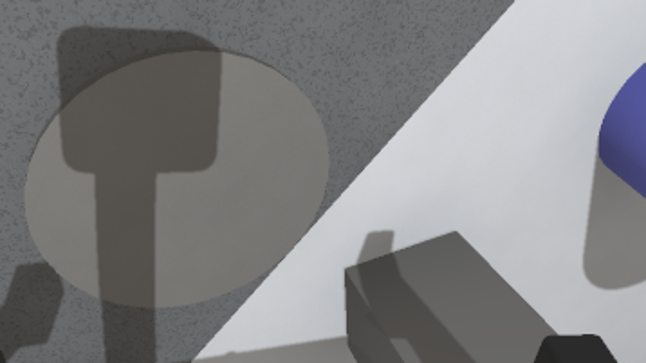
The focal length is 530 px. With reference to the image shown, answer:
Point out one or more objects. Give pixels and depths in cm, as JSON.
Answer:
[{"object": "block", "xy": [450, 354], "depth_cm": 18.2}, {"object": "coaster", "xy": [175, 177], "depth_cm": 15.3}]

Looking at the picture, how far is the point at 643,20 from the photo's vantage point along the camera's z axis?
20.4cm

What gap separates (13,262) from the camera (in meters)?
0.15

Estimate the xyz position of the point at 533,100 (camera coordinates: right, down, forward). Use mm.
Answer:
(77, -31, 204)

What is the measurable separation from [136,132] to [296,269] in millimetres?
89

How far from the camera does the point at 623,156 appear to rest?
222 millimetres

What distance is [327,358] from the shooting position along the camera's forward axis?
0.24 metres

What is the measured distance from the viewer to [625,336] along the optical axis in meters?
0.35

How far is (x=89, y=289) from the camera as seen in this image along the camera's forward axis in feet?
0.54

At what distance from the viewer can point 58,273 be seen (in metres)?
0.15

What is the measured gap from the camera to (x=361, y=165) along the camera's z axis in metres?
0.19

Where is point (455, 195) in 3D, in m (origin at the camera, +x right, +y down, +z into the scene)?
(0.051, 0.005, 0.217)
